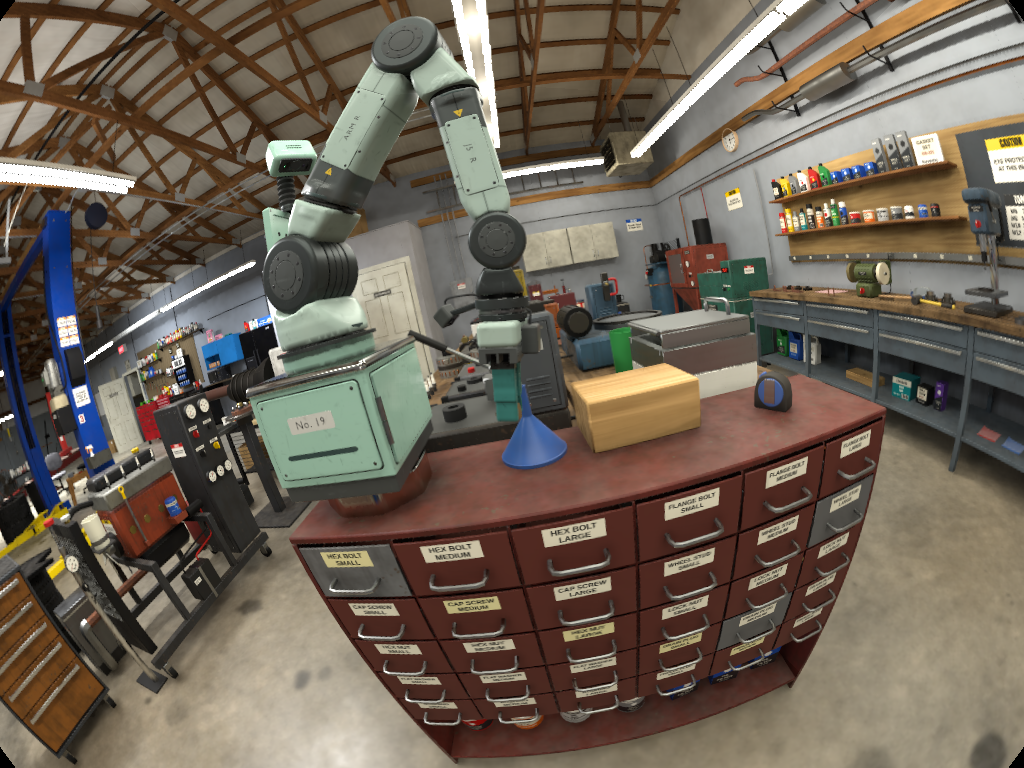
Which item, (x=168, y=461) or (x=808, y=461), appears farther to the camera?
(x=168, y=461)

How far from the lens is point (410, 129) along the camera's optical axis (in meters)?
4.778

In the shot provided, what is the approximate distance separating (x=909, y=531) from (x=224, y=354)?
9719mm

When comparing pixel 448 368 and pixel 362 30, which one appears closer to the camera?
pixel 448 368

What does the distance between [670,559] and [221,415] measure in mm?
9458

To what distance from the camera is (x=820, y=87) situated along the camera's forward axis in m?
1.539

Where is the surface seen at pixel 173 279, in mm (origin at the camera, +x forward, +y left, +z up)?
(6214, 8065, 2490)

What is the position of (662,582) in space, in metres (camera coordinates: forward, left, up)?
(0.501, -0.234, -0.308)

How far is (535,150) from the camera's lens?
5.853 m

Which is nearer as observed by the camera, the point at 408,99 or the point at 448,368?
the point at 408,99

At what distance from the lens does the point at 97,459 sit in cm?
208.0

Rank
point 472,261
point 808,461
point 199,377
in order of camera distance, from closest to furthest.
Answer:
1. point 808,461
2. point 472,261
3. point 199,377

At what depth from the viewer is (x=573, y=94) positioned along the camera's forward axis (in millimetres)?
4578

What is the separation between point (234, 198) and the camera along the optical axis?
14.764 ft

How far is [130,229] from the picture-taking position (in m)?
3.229

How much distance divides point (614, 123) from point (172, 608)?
8115 millimetres

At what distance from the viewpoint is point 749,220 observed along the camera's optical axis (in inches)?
138.80

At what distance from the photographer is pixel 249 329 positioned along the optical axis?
5941 millimetres

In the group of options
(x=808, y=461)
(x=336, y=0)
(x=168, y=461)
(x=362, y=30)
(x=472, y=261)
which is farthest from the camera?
(x=472, y=261)

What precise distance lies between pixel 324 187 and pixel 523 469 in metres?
0.521

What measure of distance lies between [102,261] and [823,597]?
8483mm

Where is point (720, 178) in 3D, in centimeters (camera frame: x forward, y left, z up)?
(380.6, -264.8, 260.9)

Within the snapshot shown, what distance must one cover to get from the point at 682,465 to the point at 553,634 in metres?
0.345
